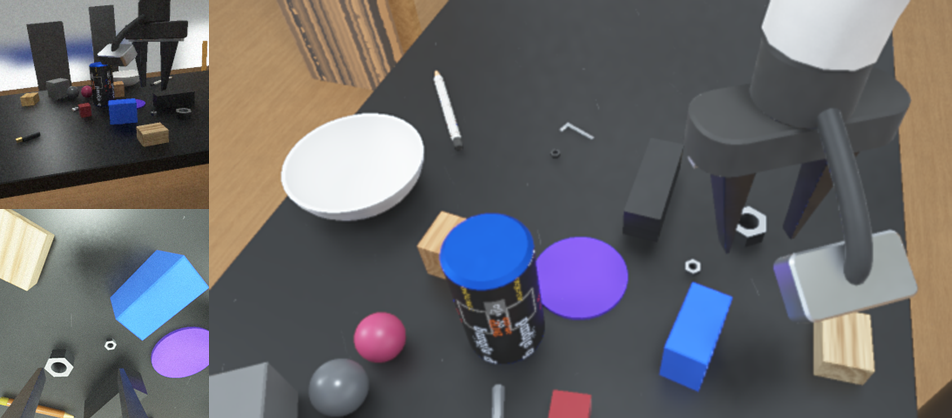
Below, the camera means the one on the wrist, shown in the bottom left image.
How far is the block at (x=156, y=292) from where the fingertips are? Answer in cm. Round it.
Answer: About 8 cm
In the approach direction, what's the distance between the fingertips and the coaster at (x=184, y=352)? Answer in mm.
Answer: About 75 mm
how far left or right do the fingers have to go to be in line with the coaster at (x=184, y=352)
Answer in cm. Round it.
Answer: 13 cm right
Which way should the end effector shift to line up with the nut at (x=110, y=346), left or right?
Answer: Right
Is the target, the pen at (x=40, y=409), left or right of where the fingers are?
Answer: Left
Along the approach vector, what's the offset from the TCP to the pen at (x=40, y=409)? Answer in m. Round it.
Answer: About 0.06 m
